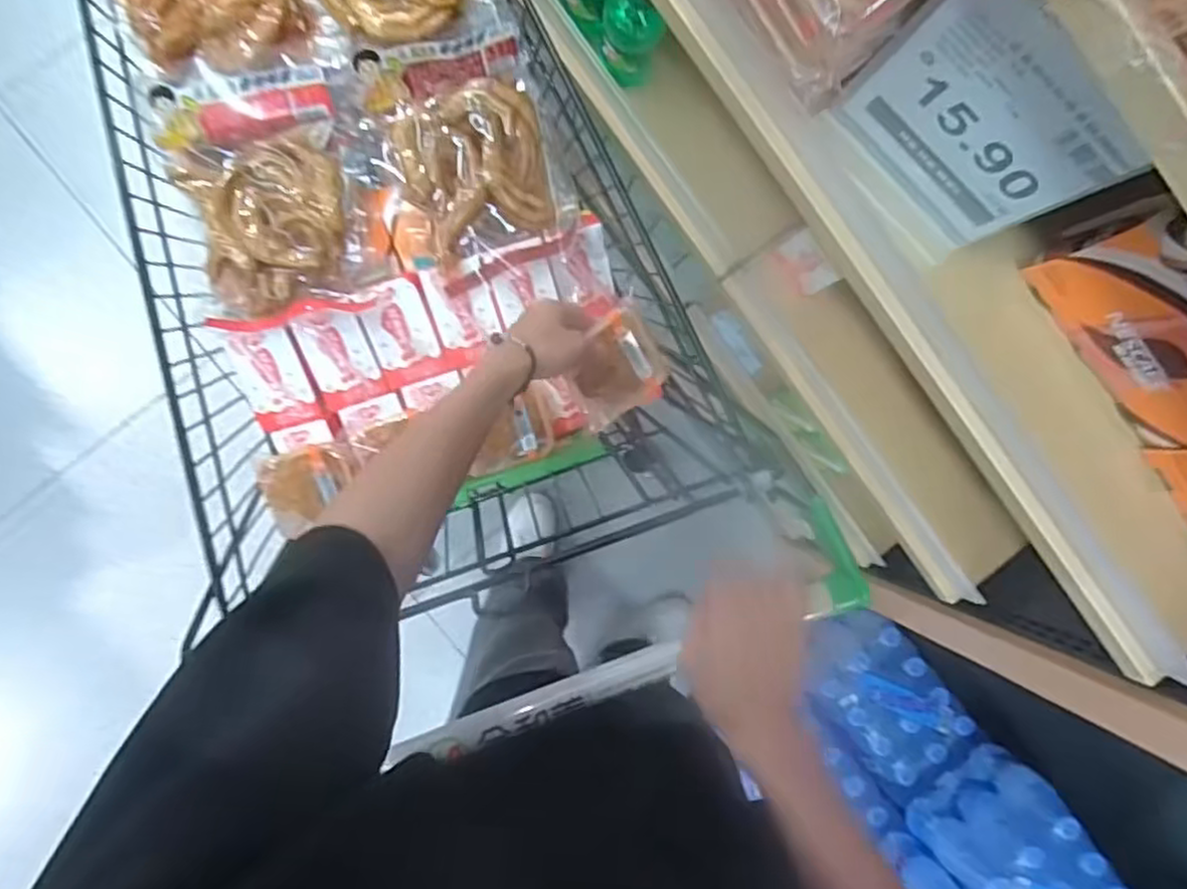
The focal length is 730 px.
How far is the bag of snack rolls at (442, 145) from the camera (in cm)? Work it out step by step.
Endpoints: (370, 49), (452, 268)
Real size ≈ 23.3 cm
Size in the image = √((452 − 370)² + (268 − 49)²) = 234 px
Depth = focal length × real size / size in the image = 730 × 23.3 / 234 = 72.7 cm
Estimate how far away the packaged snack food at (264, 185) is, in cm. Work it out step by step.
Endpoints: (256, 90), (256, 318)
Real size ≈ 21.7 cm
Size in the image = 318 − 90 = 228 px
Depth = focal length × real size / size in the image = 730 × 21.7 / 228 = 69.5 cm
